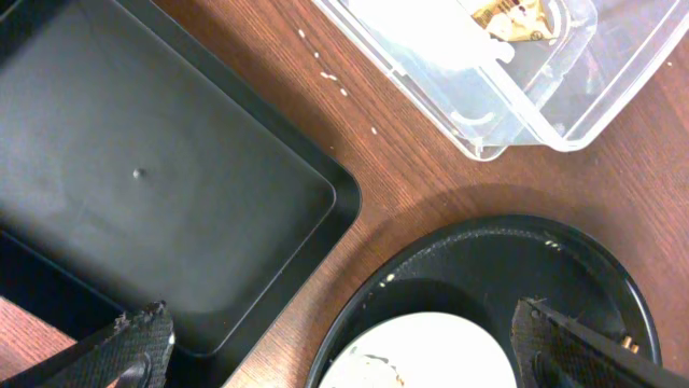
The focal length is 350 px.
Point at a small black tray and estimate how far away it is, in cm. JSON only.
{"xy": [176, 201], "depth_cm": 25.3}
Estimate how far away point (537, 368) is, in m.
0.084
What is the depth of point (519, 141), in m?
0.249
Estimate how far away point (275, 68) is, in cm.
26.8
